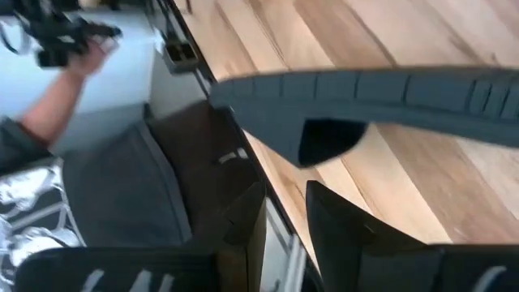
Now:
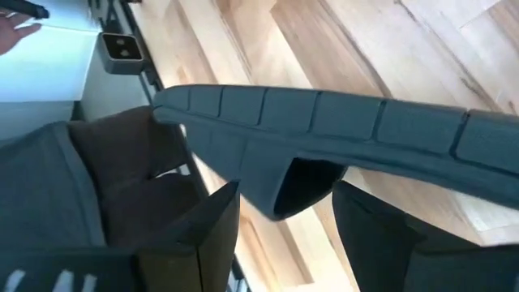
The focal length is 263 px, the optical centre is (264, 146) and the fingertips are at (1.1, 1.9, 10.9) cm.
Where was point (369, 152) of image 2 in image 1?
[353, 108]
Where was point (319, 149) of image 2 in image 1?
[320, 108]
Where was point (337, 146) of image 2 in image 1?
[333, 106]
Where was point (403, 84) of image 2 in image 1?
[404, 50]
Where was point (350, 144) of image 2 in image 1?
[341, 104]
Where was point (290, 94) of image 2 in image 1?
[298, 77]
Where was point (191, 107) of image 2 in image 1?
[235, 92]
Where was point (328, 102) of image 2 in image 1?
[323, 79]
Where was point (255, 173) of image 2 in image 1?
[281, 132]
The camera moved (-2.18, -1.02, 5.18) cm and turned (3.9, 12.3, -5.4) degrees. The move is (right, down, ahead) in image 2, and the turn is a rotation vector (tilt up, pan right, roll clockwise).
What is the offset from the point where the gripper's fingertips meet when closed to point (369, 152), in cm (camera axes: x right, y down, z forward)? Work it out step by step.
In image 1: (353, 108)
Lens distortion: small
With the camera's turn undone = (353, 108) rotated by (-3.9, -12.3, 5.4) degrees = (295, 133)
Disparity in x = 295 − 369 = -74 px
Pixels from centre = 295 − 264 = 31 px
Depth = (focal length × move right − pixels from centre × move ahead) ÷ disparity = (263 × (-2.18) − 31 × 5.18) ÷ (-74) = (-573.34 − 160.58) ÷ (-74) = -733.92 ÷ (-74) = 9.9 cm
Right of the camera = (x − centre x) × depth ÷ focal length = (369 − 264) × 9.9 ÷ 263 = 4.0 cm
Down from the camera = (y − centre y) × depth ÷ focal length = (152 − 146) × 9.9 ÷ 263 = 0.2 cm
Offset = (right, down, depth) − fingertips = (4.0, 0.2, 9.9) − (1.1, 1.9, 10.9) = (2.9, -1.7, -1.0) cm
Between the fingers? no
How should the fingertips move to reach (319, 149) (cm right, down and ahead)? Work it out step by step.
In image 1: (320, 108)
Lens distortion: small
With the camera's turn undone = (320, 108) rotated by (-3.9, -12.3, 5.4) degrees = (265, 129)
Disparity in x = 265 − 319 = -54 px
Pixels from centre = 265 − 264 = 1 px
Depth = (focal length × move right − pixels from centre × move ahead) ÷ disparity = (263 × (-2.18) − 1 × 5.18) ÷ (-54) = (-573.34 − 5.18) ÷ (-54) = -578.52 ÷ (-54) = 10.7 cm
Right of the camera = (x − centre x) × depth ÷ focal length = (319 − 264) × 10.7 ÷ 263 = 2.2 cm
Down from the camera = (y − centre y) × depth ÷ focal length = (149 − 146) × 10.7 ÷ 263 = 0.1 cm
Offset = (right, down, depth) − fingertips = (2.2, 0.1, 10.7) − (1.1, 1.9, 10.9) = (1.1, -1.8, -0.2) cm
Between the fingers? maybe
